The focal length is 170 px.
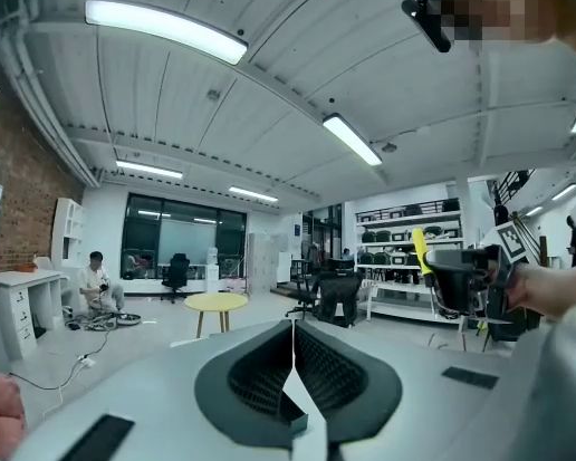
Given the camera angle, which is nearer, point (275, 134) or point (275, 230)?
point (275, 134)

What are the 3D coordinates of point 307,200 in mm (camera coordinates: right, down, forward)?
(557, -866, 4762)

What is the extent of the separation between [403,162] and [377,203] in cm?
333.1

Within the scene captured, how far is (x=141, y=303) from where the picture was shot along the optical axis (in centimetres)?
283.4

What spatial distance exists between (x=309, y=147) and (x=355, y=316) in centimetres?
263.8

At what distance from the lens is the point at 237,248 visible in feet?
16.922

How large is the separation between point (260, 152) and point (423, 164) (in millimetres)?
3116

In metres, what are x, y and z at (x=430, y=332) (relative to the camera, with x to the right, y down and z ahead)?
(2.275, 1.609, 1.928)

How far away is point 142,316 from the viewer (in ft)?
7.323

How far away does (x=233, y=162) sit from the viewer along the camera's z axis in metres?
3.149

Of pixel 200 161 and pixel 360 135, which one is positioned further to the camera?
pixel 200 161

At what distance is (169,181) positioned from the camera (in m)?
3.854

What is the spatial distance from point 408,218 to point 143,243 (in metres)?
6.076

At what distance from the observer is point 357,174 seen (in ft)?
11.200

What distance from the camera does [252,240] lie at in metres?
5.101

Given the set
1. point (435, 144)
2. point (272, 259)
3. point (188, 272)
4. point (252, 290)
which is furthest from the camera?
point (272, 259)

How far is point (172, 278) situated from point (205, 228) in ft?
5.660

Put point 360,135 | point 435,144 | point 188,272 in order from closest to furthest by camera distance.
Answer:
point 360,135, point 435,144, point 188,272

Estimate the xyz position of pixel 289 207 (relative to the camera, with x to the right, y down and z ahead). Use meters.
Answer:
(0.054, -0.764, 5.446)

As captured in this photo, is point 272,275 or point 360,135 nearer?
point 360,135

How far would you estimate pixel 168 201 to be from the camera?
161.82 inches

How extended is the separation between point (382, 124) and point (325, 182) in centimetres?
207.3

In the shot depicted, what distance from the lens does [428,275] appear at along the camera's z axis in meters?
0.226
